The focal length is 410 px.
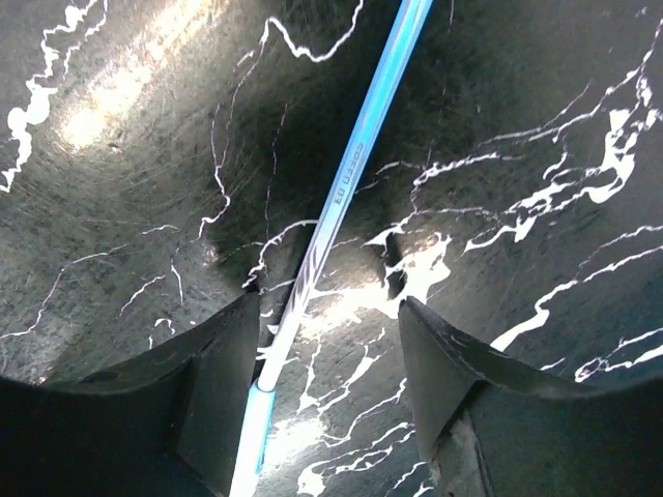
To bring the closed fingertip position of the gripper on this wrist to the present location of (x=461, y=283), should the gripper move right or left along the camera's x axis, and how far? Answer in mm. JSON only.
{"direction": "right", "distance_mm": 51}

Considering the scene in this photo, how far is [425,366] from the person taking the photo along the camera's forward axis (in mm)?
108

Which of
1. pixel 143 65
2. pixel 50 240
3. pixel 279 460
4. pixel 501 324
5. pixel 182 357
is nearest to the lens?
pixel 182 357

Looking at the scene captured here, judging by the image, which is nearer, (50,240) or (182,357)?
(182,357)

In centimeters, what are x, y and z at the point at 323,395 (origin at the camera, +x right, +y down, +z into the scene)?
(-0.4, 6.4, 18.2)

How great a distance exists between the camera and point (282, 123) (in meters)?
0.12

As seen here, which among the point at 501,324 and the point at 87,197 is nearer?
the point at 87,197

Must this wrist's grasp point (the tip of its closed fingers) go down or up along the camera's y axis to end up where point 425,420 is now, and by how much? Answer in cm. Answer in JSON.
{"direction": "down", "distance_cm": 2.6}

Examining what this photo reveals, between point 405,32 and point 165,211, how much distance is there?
8.9 cm

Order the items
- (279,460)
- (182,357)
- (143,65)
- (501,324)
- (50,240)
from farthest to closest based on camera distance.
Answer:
(279,460) > (501,324) > (50,240) > (143,65) > (182,357)

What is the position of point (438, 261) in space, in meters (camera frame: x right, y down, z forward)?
(0.039, 0.003, 0.147)

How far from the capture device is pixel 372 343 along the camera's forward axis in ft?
0.55

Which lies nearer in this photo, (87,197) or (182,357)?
(182,357)

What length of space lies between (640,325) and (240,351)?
0.555 feet

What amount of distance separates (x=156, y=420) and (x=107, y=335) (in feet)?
0.35

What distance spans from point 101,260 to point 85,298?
0.02 m

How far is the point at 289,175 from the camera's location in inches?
4.96

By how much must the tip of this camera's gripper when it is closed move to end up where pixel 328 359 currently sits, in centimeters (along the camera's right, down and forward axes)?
(0.0, 2.6, 2.1)

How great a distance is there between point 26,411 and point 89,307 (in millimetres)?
119

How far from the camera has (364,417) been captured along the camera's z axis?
193 mm

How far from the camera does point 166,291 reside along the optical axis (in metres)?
0.15

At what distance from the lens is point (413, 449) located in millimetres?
210

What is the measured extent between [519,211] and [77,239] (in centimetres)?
14.9

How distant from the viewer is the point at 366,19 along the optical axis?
0.10 meters

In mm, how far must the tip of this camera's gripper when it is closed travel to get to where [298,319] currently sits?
13

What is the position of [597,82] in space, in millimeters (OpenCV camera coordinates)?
(78, -50, 117)

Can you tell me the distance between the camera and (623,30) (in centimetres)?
11.1
